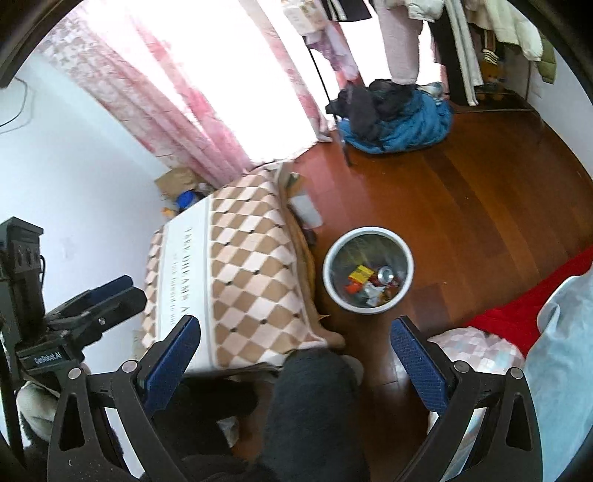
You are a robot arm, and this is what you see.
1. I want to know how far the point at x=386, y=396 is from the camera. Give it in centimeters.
65 cm.
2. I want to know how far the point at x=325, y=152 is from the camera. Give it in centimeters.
127 cm.
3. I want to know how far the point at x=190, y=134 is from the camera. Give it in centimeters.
98 cm.
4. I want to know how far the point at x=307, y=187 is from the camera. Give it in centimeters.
121 cm.
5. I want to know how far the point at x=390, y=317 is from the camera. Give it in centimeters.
77 cm.
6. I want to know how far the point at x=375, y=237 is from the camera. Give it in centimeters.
66 cm.
